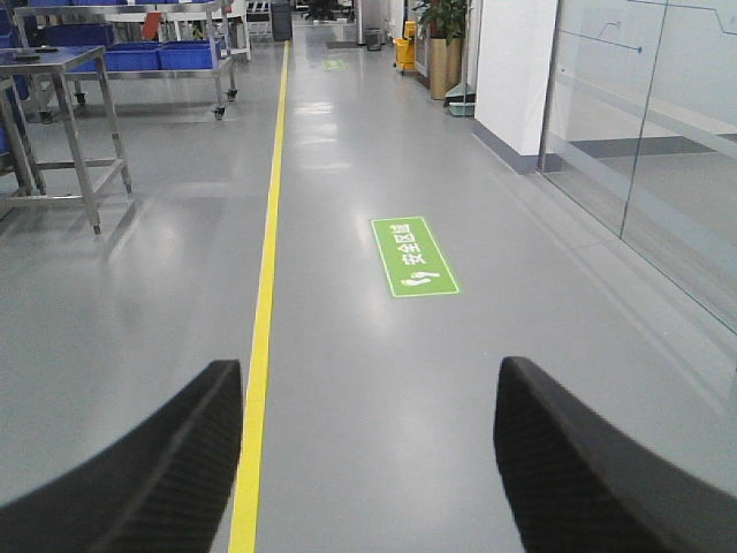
Please determine whether point (328, 527) is closer to the camera than point (235, 281).
Answer:
yes
What's the depth of point (584, 385) in this frame? Give it in metres. No need to be exact. Reply in plain English.
Answer:
Its depth is about 1.7 m.
Which object has the greater depth, point (413, 204) or point (479, 245)? Reply in plain English.
Answer:
Point (413, 204), it's more distant.
Looking at this photo, what's the depth of point (643, 266)? Give it in metres. No need to be exact. Reply in plain English.
Answer:
2.4 m.
the depth at point (306, 414)? Give it in metres. No need to be exact. Reply in plain English.
Answer:
Estimated at 1.6 m.
